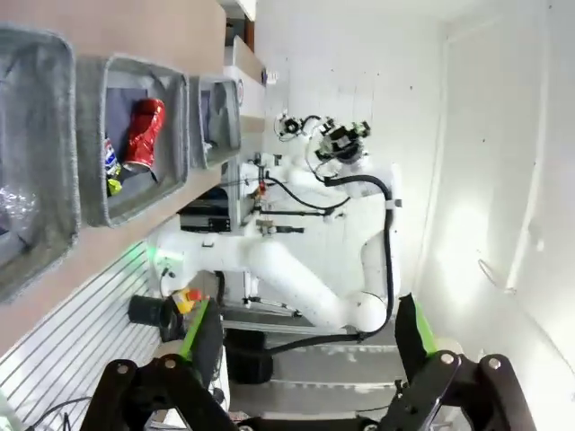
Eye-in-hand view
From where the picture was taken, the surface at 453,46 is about 302 centimetres away.
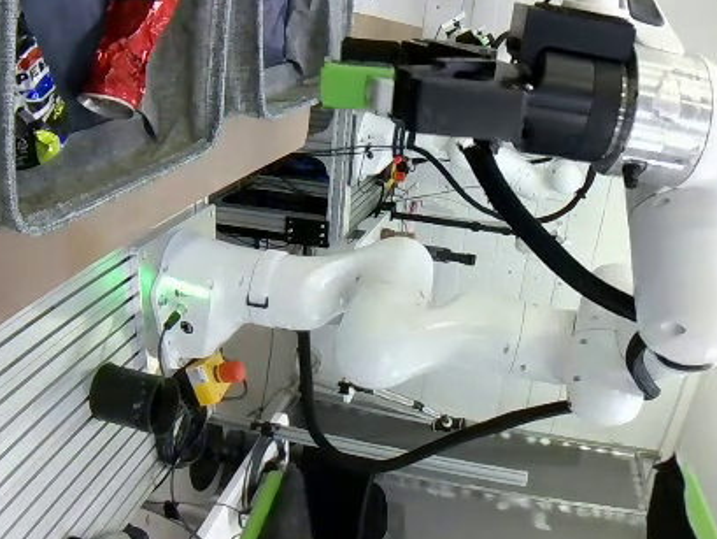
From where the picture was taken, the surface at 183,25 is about 55 centimetres away.
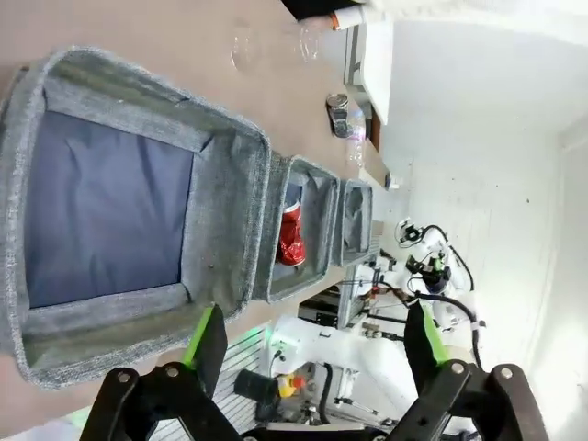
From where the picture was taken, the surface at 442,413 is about 7 centimetres away.
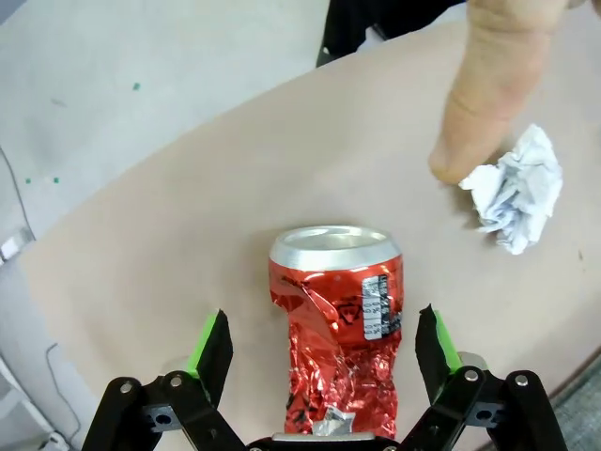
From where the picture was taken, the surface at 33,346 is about 107 centimetres away.
